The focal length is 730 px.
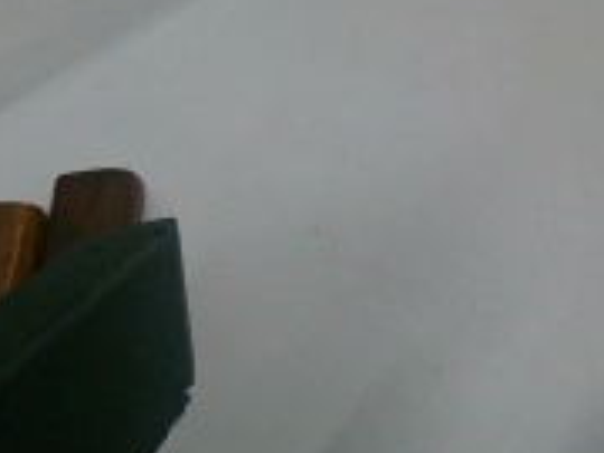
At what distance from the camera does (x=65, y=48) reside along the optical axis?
19.3 centimetres

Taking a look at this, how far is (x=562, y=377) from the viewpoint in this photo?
0.132m

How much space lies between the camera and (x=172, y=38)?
193mm

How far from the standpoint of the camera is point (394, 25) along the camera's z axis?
194 mm

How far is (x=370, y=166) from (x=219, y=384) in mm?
58

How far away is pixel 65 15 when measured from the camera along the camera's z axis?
0.201 metres

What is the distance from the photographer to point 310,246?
0.154 meters

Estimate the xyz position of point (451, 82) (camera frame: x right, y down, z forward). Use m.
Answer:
(0.038, -0.037, 0.181)

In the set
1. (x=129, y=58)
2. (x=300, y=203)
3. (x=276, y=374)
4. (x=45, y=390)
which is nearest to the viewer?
(x=45, y=390)

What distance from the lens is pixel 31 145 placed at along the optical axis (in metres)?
0.174

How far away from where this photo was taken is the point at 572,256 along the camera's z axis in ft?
0.486

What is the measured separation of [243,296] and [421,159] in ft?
0.168

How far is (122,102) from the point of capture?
18.1 centimetres

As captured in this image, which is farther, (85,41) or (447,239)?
(85,41)

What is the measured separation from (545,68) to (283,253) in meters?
0.086

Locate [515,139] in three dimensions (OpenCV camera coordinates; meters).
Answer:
(0.051, -0.021, 0.169)

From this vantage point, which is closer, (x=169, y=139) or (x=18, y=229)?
(x=18, y=229)

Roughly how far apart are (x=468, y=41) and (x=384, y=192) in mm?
57

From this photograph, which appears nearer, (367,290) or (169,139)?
(367,290)

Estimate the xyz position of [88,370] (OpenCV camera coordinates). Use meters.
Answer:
(-0.019, 0.013, 0.073)

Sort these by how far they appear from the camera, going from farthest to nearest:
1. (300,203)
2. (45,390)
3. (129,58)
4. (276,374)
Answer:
(129,58)
(300,203)
(276,374)
(45,390)

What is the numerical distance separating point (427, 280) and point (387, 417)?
3.0 cm

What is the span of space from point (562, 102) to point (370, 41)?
0.053m
